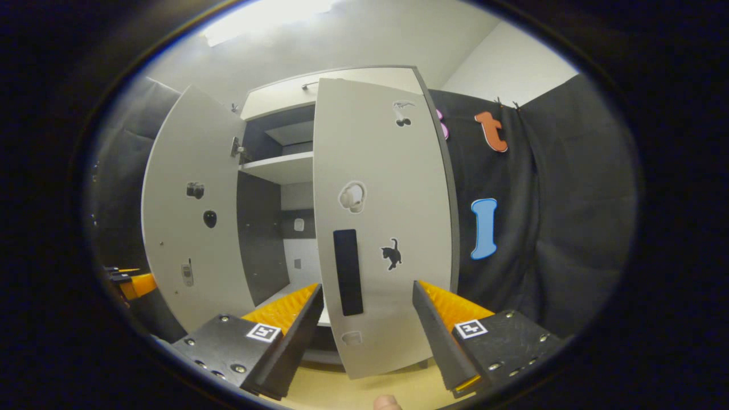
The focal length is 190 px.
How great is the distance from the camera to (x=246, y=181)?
40.4 centimetres

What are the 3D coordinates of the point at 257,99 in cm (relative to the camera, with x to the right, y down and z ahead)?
(-31.7, -36.2, 37.4)

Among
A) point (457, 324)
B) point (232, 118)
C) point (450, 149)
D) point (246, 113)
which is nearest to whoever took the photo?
point (457, 324)

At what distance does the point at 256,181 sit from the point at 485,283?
3.757 ft

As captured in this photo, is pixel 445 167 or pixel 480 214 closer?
pixel 445 167

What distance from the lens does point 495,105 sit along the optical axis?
2.440 feet

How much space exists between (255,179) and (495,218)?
1.012 m

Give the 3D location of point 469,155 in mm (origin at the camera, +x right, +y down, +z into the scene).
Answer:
(496, -291, 739)

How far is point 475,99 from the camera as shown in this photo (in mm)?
750

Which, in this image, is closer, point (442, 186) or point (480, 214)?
point (442, 186)

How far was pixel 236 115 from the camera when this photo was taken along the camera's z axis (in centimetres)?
31.0

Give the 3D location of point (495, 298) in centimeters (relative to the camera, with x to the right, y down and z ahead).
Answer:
(76.8, 60.1, 74.9)

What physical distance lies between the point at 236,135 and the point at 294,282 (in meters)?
0.604

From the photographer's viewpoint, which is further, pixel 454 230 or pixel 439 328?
pixel 454 230

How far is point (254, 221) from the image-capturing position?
43.7 cm

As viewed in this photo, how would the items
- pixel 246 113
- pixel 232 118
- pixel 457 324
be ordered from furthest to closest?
pixel 246 113 > pixel 232 118 > pixel 457 324

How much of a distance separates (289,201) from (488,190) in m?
0.881

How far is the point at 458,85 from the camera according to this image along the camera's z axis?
1262 millimetres

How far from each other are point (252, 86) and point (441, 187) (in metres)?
0.645

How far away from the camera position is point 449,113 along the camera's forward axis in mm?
743

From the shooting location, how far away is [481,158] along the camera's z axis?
2.417ft

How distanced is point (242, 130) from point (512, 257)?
1304 millimetres

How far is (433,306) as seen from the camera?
0.321 feet
